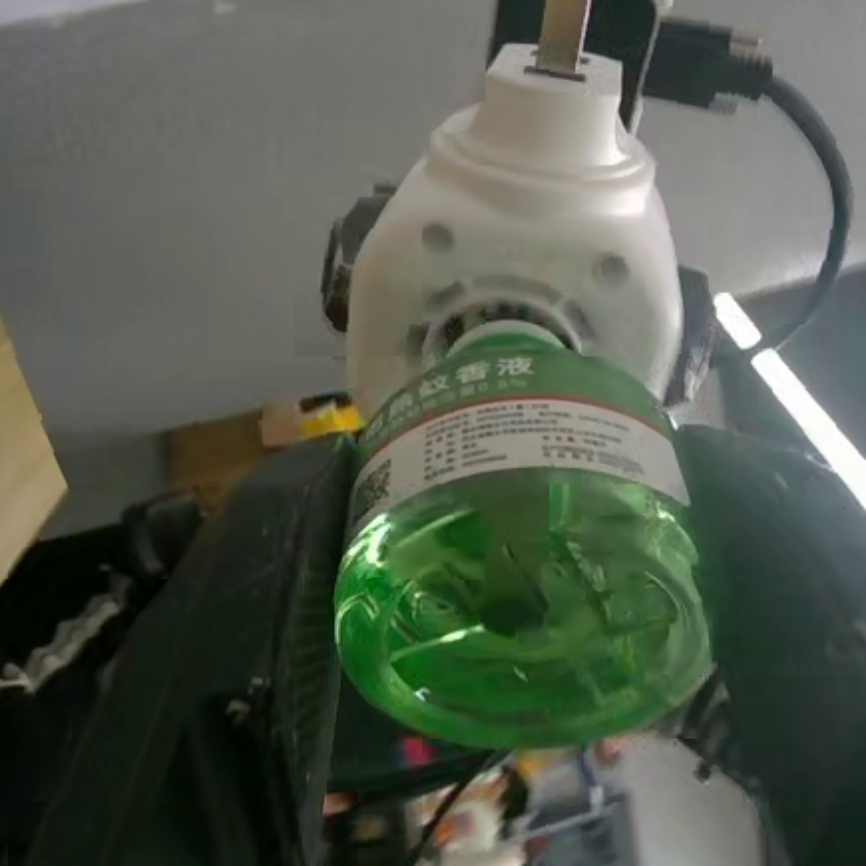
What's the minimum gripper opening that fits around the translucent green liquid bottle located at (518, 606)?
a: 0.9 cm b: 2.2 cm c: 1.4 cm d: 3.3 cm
d
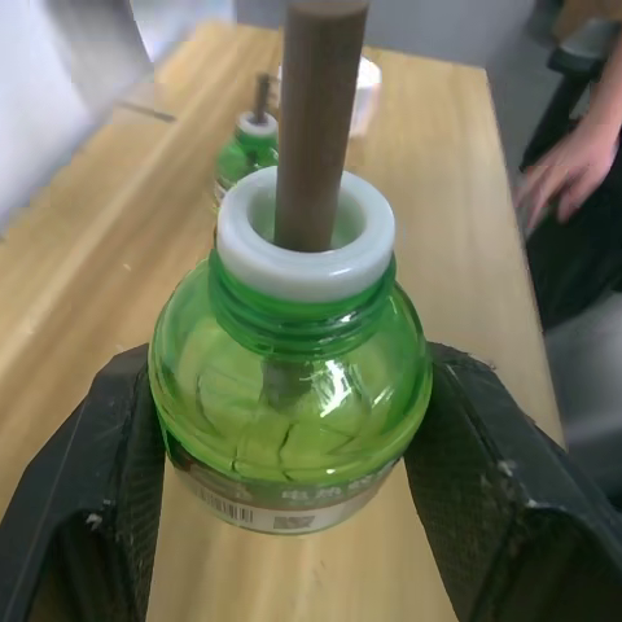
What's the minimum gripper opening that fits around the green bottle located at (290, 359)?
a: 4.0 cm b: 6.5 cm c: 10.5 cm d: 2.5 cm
a
